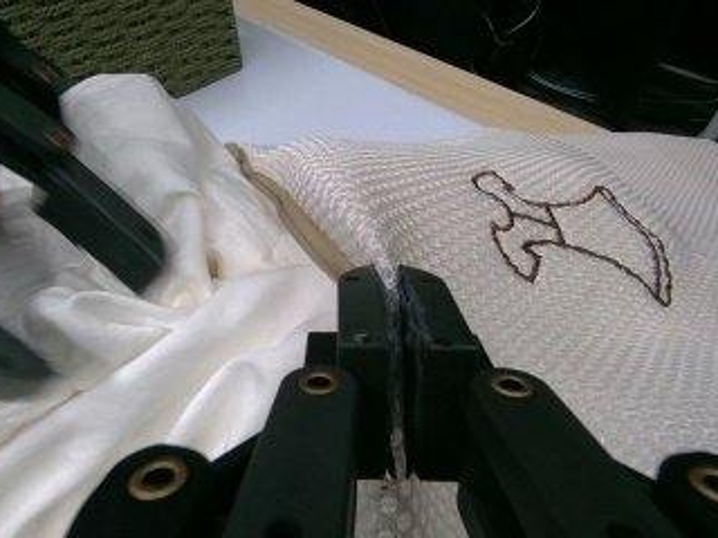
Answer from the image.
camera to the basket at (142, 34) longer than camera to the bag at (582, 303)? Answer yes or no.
Yes.
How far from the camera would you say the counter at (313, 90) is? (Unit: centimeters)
About 42.0 cm.
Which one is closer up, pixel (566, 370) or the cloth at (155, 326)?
The cloth at (155, 326).
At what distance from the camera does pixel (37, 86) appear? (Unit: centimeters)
About 13.2 cm.
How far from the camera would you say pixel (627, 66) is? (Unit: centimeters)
About 152.0 cm.
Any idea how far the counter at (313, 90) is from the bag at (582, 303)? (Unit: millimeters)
About 296 mm.
